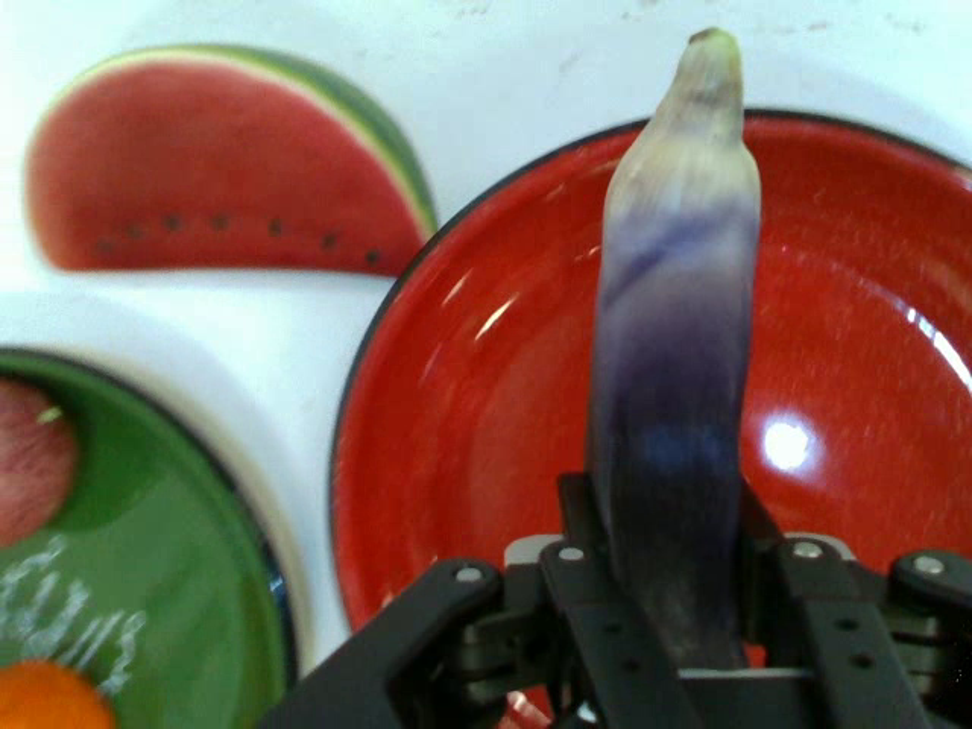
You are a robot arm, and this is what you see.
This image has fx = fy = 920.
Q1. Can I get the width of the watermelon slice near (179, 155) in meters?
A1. Just about 0.079 meters.

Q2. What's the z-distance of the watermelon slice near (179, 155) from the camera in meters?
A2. The camera is 0.325 meters from the watermelon slice near (179, 155).

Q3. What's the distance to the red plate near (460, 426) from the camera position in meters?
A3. About 0.320 meters from the camera.

